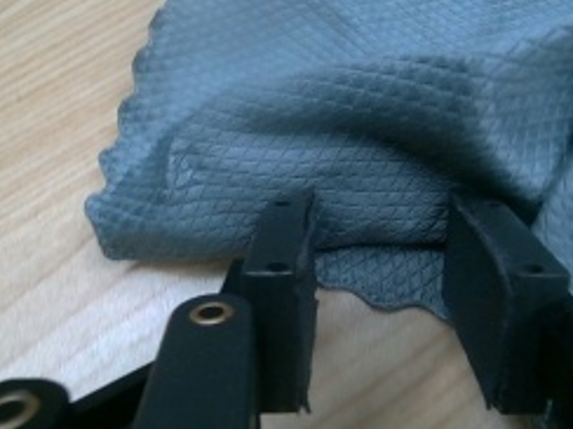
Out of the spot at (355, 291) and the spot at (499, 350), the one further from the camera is the spot at (355, 291).
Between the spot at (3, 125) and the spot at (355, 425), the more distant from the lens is the spot at (3, 125).
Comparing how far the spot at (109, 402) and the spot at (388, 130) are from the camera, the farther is the spot at (388, 130).
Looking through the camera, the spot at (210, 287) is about 103 mm away.
